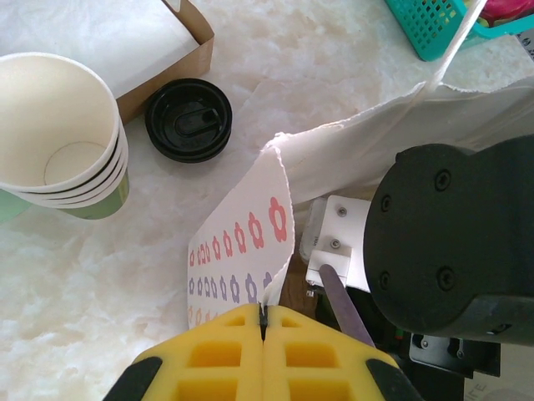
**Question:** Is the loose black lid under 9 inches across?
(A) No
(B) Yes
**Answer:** (B)

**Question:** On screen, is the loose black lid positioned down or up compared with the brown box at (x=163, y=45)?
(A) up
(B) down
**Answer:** (B)

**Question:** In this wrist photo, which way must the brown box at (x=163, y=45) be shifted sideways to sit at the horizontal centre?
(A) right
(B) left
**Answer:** (A)

